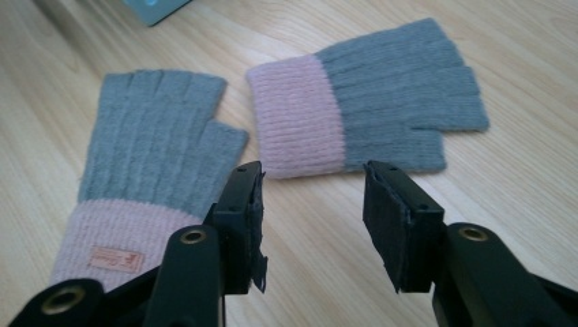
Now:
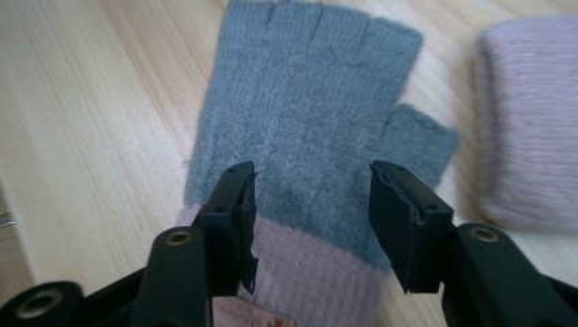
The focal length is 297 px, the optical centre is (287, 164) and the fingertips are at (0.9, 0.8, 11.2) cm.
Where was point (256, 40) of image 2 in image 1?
[122, 97]
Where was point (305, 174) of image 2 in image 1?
[151, 170]
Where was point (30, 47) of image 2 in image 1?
out of view
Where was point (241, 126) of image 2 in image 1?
[112, 149]
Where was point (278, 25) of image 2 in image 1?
[135, 86]
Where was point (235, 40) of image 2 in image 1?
[108, 99]
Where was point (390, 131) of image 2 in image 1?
[203, 136]
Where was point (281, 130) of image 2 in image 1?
[137, 147]
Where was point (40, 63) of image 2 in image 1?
out of view
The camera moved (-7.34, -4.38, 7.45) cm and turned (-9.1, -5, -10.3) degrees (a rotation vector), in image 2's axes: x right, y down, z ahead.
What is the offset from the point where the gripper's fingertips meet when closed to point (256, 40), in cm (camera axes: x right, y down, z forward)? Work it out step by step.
In image 1: (122, 97)
Lens distortion: small
Corrected for the turn = (122, 97) rotated by (9.1, 5, 10.3) degrees = (165, 22)
Shift in x = 165 - 256 = -91 px
Pixels from centre = 165 - 287 = -122 px
Depth = (focal length × move right - pixels from centre × move ahead) / shift = (297 × (-7.34) - (-122) × 7.45) / (-91) = (-2179.98 - (-908.9)) / (-91) = -1271.08 / (-91) = 14.0 cm
Right of the camera = (x - centre x) × depth / focal length = (256 - 287) × 14.0 / 297 = -1.5 cm
Down from the camera = (y - centre y) × depth / focal length = (40 - 164) × 14.0 / 297 = -5.8 cm
From the fingertips = (right, down, depth) - fingertips = (-1.5, -5.8, 14.0) - (0.9, 0.8, 11.2) = (-2.4, -6.6, 2.8) cm
Between the fingers? no
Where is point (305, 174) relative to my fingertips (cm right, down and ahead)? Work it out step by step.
In image 1: (151, 170)
Lens distortion: small
Corrected for the turn = (151, 170) rotated by (9.1, 5, 10.3) degrees = (185, 102)
Shift in x = 185 - 305 = -120 px
Pixels from centre = 185 - 287 = -102 px
Depth = (focal length × move right - pixels from centre × move ahead) / shift = (297 × (-7.34) - (-102) × 7.45) / (-120) = (-2179.98 - (-759.9)) / (-120) = -1420.08 / (-120) = 11.8 cm
Right of the camera = (x - centre x) × depth / focal length = (305 - 287) × 11.8 / 297 = 0.7 cm
Down from the camera = (y - centre y) × depth / focal length = (174 - 164) × 11.8 / 297 = 0.4 cm
From the fingertips = (right, down, depth) - fingertips = (0.7, 0.4, 11.8) - (0.9, 0.8, 11.2) = (-0.2, -0.4, 0.6) cm
Between the fingers? maybe
